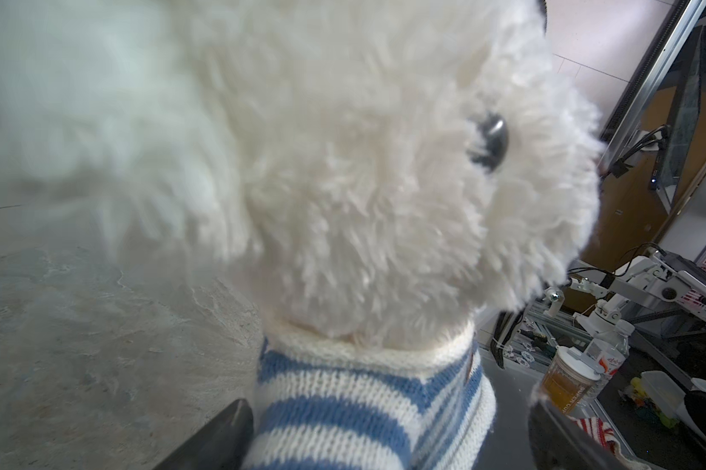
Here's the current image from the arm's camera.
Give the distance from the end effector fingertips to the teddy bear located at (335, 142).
About 8.1 cm straight-line.
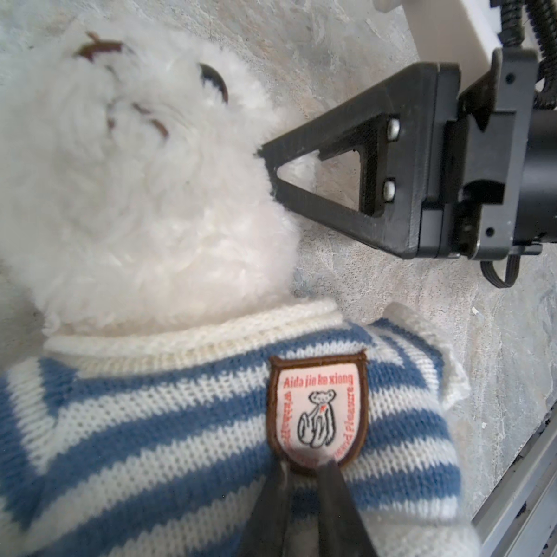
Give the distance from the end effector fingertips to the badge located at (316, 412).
About 2.1 cm straight-line.
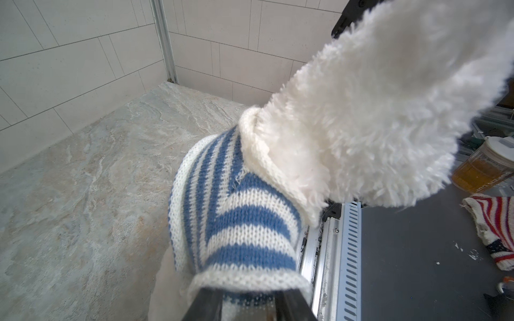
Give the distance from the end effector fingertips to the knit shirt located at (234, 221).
About 3.5 cm straight-line.
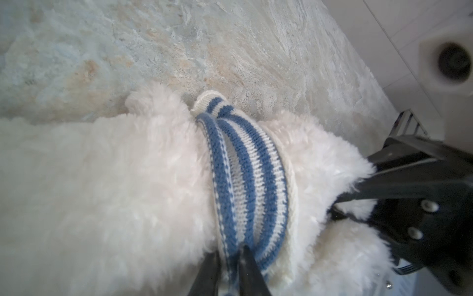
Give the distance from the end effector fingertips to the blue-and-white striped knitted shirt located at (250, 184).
About 4.1 cm straight-line.
